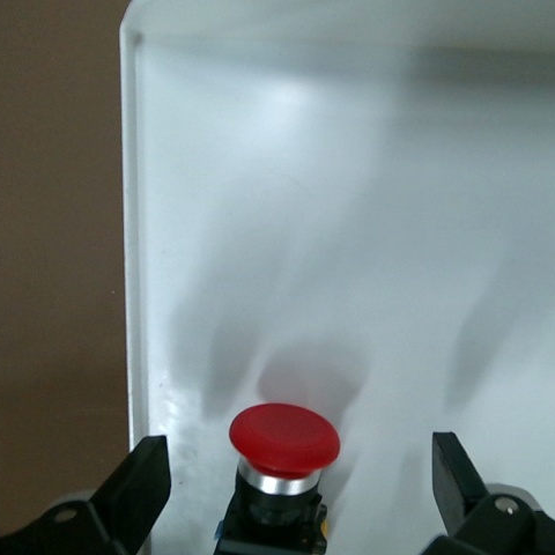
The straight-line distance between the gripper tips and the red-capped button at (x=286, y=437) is 40 millimetres.
